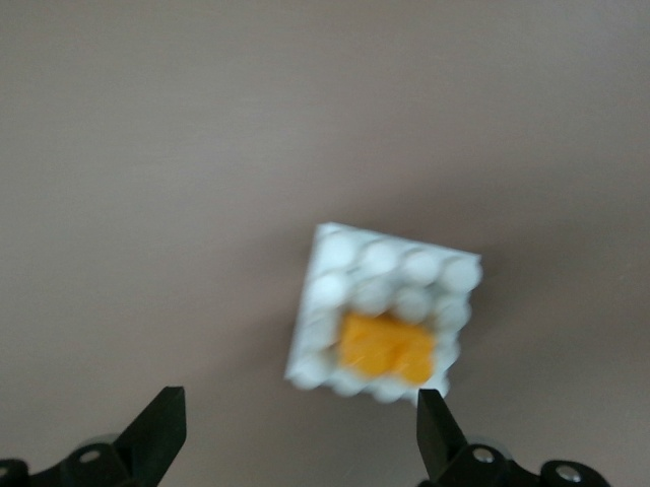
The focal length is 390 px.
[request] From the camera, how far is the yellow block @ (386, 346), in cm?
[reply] 28.2
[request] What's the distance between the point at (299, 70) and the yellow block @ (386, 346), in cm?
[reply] 21.2
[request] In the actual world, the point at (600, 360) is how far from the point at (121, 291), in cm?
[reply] 40.9
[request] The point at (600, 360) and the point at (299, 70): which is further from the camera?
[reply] point at (600, 360)
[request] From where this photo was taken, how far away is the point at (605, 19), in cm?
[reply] 29.3
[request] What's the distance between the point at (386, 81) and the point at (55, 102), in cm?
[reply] 24.4
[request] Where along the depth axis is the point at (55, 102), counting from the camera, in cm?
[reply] 28.5
